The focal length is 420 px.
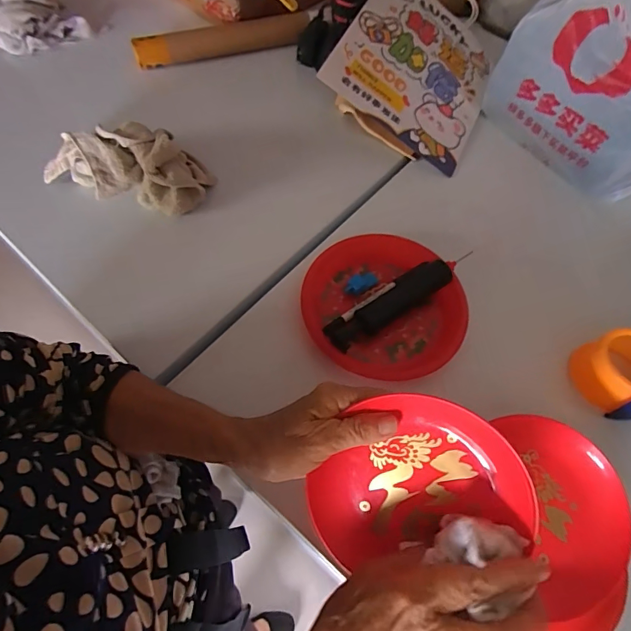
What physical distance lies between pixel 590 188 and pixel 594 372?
25.9 centimetres

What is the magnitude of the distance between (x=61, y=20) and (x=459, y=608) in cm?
84.9

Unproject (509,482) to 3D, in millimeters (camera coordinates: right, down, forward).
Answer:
(122, 106, 269)

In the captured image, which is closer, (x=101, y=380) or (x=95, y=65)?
(x=101, y=380)

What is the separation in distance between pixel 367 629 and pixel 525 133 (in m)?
0.583

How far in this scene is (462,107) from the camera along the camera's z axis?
0.591 m

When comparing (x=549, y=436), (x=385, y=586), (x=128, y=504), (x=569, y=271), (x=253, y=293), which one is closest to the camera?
(x=385, y=586)

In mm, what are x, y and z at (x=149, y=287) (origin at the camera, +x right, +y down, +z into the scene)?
(-178, -30, 441)

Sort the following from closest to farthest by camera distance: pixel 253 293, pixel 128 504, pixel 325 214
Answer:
pixel 128 504 < pixel 253 293 < pixel 325 214

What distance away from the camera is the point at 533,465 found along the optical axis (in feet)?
1.182

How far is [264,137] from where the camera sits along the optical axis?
22.79 inches

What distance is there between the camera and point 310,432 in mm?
280

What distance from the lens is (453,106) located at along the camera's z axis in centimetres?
58.3

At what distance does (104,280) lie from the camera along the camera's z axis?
44.1 cm

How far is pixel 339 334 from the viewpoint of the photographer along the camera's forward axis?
1.381ft

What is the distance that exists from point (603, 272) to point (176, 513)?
57.5 cm

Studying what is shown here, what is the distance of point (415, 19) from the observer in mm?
588

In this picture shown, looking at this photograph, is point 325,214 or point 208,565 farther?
point 325,214

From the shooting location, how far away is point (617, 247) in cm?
53.5

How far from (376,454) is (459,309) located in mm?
195

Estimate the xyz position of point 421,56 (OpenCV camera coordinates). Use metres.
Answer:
(0.141, -0.349, 0.574)

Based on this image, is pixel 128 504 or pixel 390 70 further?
pixel 390 70

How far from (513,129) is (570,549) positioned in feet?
1.638
